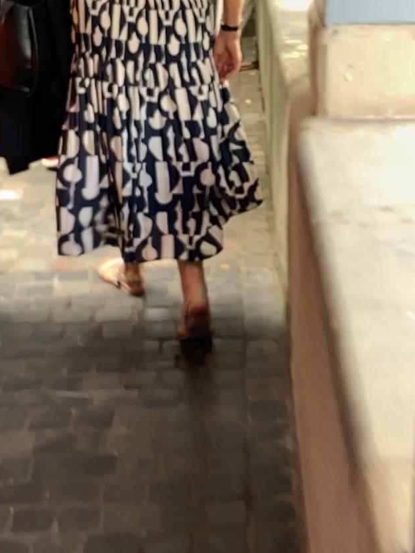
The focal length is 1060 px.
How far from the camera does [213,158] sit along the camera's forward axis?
9.22 ft

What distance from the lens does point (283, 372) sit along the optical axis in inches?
112

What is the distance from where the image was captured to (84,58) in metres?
2.75

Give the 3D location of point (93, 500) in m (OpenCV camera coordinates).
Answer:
(-0.24, 0.48, 2.34)

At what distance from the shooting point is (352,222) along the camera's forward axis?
1.84 meters

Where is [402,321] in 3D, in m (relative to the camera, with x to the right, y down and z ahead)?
(0.27, 0.06, 1.48)

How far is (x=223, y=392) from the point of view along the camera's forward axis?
9.00ft

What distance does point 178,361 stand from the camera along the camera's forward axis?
287 centimetres

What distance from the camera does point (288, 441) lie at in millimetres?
2507

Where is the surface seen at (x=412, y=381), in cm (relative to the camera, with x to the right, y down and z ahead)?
(24, 13, 128)

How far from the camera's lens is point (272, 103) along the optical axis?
11.5ft

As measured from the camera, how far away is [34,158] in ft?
9.61
